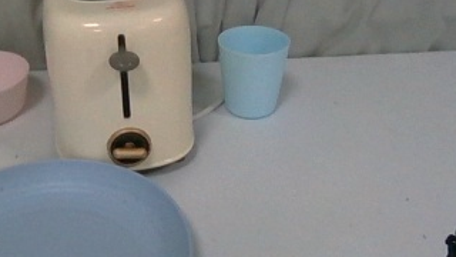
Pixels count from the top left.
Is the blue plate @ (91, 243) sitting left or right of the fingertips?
left
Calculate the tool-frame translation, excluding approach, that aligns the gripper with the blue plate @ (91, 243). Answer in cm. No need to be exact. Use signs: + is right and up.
-6, -26
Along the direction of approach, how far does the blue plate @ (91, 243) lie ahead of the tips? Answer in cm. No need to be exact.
26
